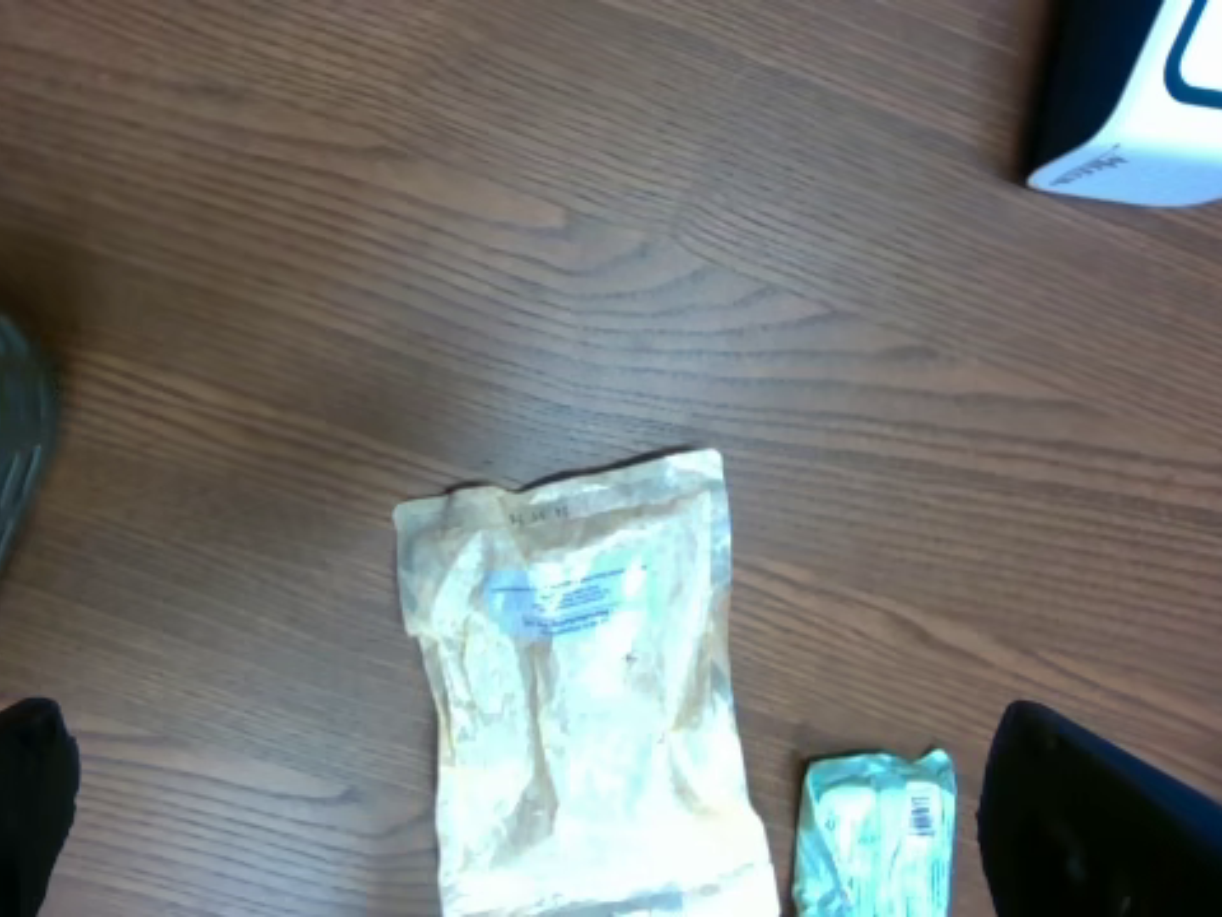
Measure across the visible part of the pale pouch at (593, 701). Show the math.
Real size: about 13.5 cm
Edge pixels: (439, 721), (730, 684)
Size in pixels = sqrt((730 - 439)^2 + (721 - 684)^2) = 293 px
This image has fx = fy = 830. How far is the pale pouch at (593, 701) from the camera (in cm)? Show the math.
Depth = focal length * real size / size in pixels = 830 * 13.5 / 293 = 38.2 cm
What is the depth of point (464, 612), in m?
0.363
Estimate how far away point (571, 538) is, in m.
0.376
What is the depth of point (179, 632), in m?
0.376
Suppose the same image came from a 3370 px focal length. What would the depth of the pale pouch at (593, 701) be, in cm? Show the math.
Depth = focal length * real size / size in pixels = 3370 * 13.5 / 293 = 155.3 cm
